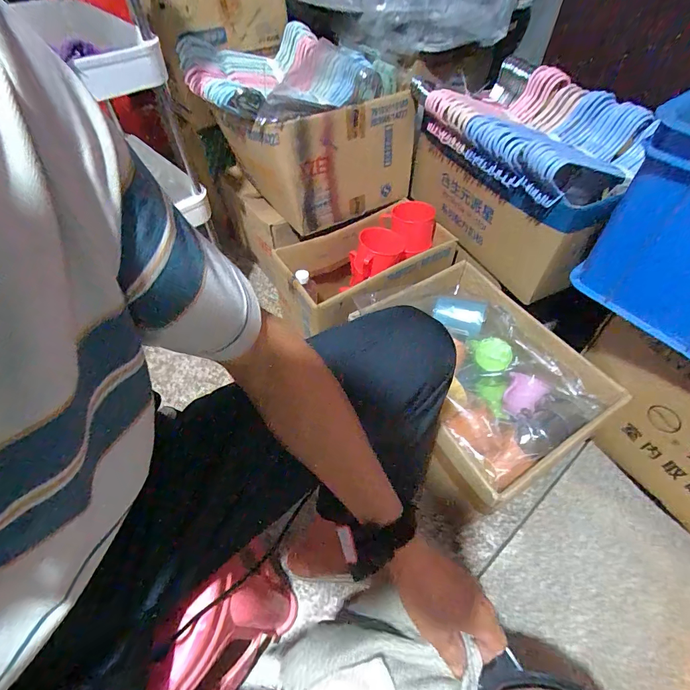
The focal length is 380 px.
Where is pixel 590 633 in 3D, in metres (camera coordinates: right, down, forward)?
(0.388, 0.457, 0.594)

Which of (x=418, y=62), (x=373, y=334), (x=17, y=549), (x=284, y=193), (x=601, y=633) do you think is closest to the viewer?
(x=17, y=549)

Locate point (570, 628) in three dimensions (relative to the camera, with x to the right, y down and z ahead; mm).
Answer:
(359, 453, 599)

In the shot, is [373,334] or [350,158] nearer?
[373,334]

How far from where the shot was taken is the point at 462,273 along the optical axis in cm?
83.5

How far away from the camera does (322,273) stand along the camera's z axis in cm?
94.2

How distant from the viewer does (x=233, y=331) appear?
0.288m

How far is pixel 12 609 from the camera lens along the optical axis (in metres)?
0.229

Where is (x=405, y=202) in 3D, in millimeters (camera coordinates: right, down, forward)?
(151, -356, 935)

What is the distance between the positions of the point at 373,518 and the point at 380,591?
0.176 metres

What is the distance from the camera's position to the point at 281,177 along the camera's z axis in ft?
2.605

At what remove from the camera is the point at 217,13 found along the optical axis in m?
0.864

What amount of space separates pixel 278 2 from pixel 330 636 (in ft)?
3.941

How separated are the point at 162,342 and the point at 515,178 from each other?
2.085 ft

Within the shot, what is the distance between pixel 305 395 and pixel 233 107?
626 mm

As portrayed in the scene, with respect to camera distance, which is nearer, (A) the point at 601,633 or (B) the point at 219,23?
(A) the point at 601,633

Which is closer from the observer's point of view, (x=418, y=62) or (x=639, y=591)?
(x=639, y=591)

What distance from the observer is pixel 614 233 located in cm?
49.7

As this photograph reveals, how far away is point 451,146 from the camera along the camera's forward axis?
2.473 ft

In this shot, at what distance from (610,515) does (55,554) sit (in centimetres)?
83.9

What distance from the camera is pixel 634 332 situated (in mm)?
607

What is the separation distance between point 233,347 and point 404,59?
0.888m

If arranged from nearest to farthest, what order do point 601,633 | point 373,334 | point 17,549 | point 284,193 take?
point 17,549 → point 373,334 → point 601,633 → point 284,193
